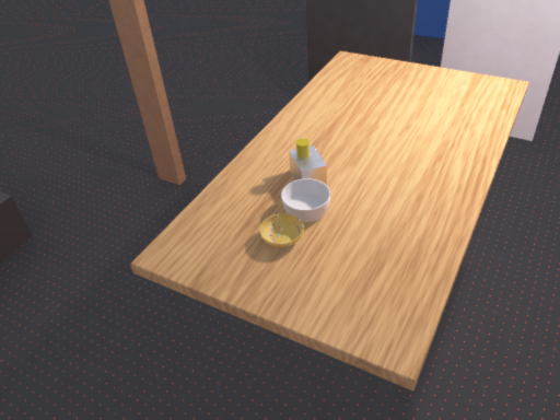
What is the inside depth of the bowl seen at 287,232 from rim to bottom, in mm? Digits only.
24
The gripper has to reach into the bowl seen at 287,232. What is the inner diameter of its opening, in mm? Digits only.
84
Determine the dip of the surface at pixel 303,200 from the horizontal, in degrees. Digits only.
1
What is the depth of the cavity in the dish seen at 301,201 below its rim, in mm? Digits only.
36
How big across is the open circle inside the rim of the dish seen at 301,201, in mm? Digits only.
98
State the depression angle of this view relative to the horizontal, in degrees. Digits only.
41
